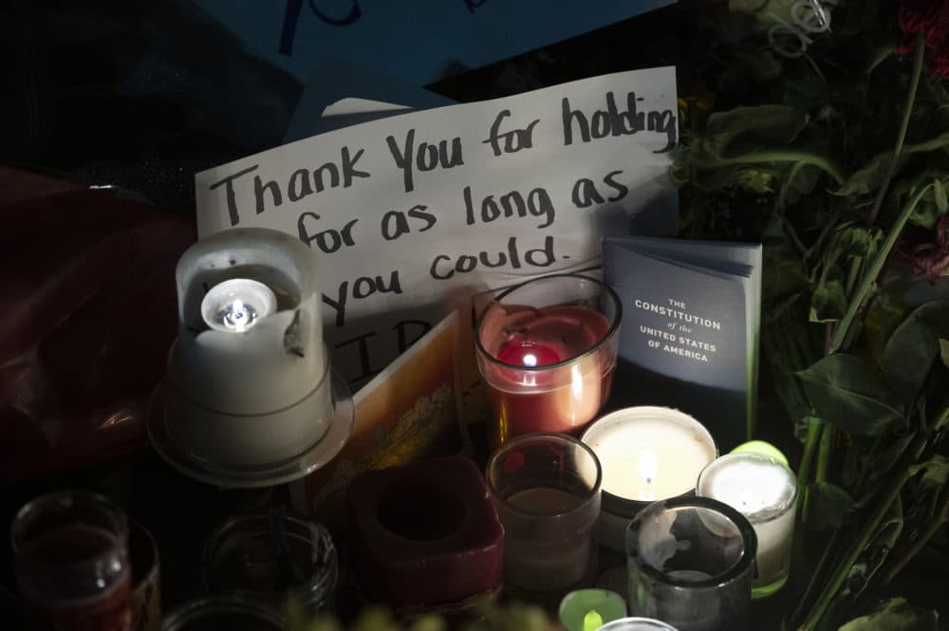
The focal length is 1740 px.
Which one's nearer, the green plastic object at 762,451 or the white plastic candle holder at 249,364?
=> The white plastic candle holder.
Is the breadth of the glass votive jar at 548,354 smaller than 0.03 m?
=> Nope.
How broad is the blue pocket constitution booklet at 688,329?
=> About 8.3 cm.
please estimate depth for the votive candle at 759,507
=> About 91.8 cm.
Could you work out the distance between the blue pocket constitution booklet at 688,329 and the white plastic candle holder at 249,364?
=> About 28.0 cm.
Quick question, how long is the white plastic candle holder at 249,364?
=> About 12.1 cm.
